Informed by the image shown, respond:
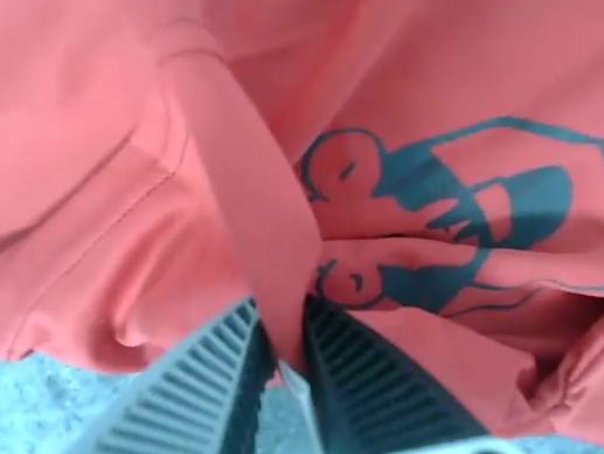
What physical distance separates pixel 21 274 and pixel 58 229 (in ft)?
0.058

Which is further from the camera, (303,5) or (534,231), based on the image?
(534,231)

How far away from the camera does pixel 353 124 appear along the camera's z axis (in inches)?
6.44

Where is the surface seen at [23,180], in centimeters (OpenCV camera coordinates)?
(-8.6, -1.4, 16.8)

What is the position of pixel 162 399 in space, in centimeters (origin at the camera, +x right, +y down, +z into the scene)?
(-2.3, 2.9, 9.1)

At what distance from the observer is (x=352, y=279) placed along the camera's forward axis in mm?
179

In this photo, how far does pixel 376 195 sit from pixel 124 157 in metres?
0.081

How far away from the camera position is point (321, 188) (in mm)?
171

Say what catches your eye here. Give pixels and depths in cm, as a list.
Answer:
- red shirt [480, 36]: 15.3 cm

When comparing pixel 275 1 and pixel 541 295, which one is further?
pixel 541 295

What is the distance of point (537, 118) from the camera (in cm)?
16.0

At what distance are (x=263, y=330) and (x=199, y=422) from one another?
0.033 m

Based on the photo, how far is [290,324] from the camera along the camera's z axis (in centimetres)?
12.4

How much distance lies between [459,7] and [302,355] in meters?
0.108

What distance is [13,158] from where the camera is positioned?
16.6 centimetres

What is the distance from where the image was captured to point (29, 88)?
0.159m

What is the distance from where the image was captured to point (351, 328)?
0.114 m
